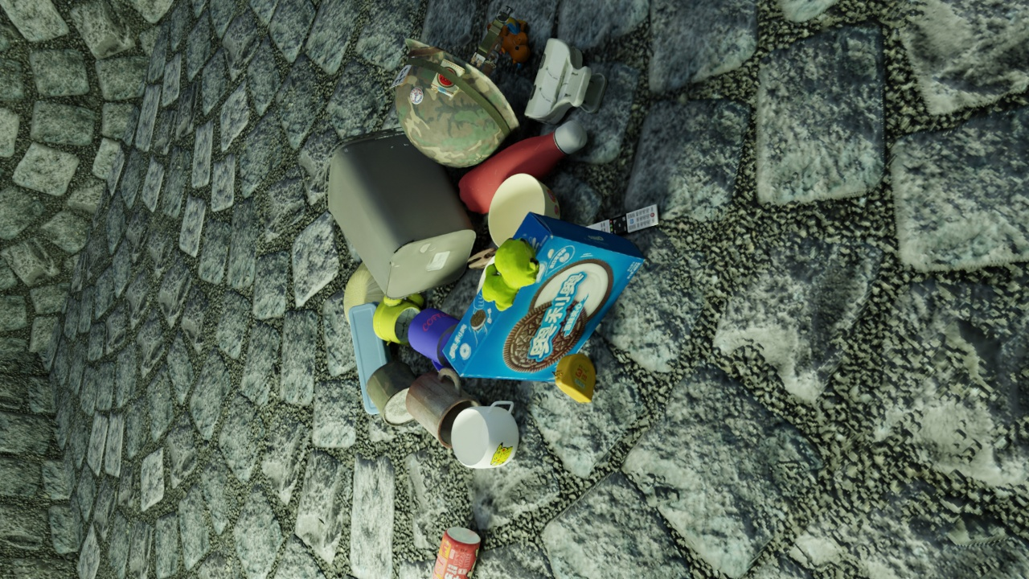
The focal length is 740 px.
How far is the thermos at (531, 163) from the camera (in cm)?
115.0
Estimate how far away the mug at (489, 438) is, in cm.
113.9
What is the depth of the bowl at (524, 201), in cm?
112.1
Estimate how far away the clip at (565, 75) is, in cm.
112.1
